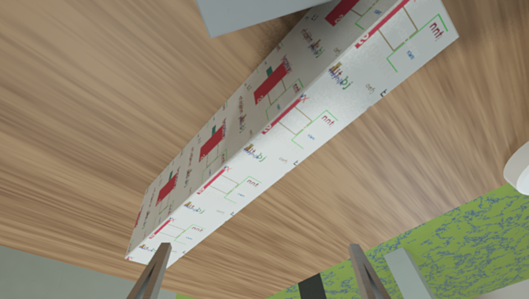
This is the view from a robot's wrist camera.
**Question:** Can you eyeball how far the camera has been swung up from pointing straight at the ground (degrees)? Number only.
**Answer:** 40

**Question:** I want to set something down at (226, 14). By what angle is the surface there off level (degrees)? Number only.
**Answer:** 0

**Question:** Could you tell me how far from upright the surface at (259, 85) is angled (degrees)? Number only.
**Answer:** 0

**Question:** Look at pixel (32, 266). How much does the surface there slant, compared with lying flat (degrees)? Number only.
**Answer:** 90

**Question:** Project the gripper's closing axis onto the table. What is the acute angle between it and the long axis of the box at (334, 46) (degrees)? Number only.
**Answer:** 48

